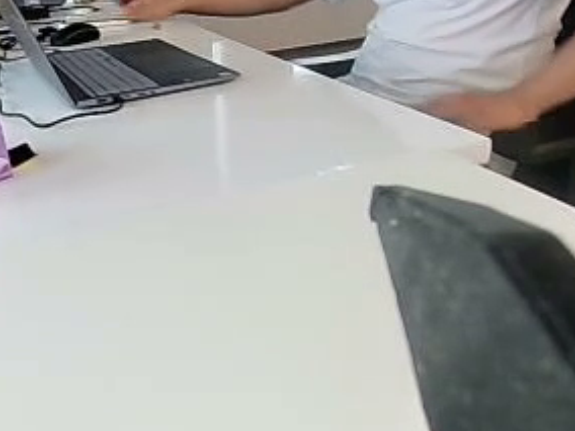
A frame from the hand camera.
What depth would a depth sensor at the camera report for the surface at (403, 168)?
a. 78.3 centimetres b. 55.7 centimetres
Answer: b
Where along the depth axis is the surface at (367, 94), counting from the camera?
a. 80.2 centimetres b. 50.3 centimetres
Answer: a
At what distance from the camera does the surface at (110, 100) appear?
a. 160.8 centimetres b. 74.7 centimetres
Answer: b
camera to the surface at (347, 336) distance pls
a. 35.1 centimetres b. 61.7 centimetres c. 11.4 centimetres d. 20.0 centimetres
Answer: a
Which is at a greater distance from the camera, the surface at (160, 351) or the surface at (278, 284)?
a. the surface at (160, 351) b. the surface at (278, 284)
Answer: b
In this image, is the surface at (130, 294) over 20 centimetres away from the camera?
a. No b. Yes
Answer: b
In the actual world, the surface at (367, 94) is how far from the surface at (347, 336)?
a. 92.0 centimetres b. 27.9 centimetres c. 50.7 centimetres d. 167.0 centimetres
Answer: c
